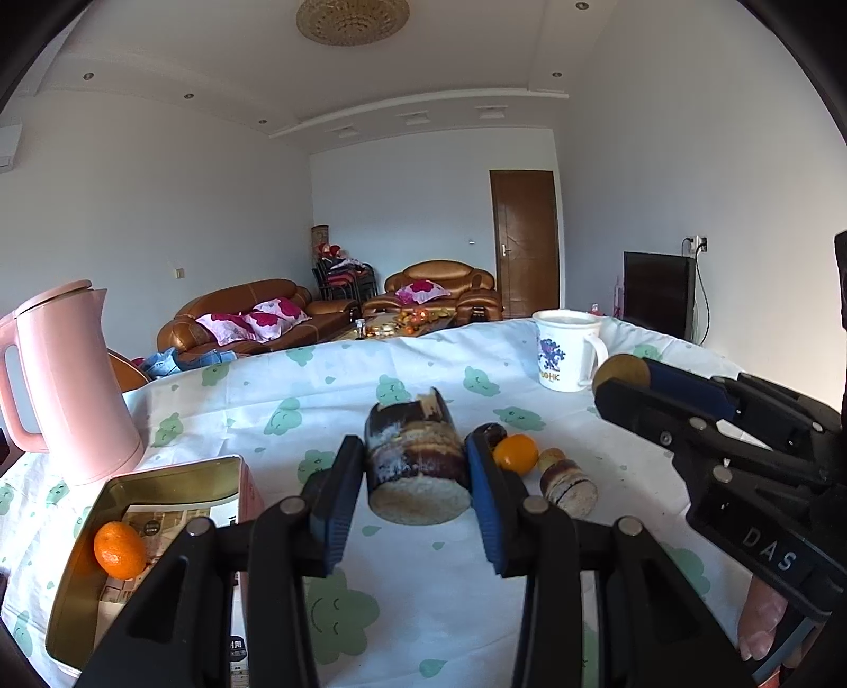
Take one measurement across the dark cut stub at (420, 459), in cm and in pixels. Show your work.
Physical span: about 3.4 cm
Opposite edges: (366, 471), (462, 450)
Apparent span = sqrt((462 - 366)^2 + (471 - 450)^2) = 98 px
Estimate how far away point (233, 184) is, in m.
2.734
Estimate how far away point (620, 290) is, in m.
1.901
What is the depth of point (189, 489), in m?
0.217
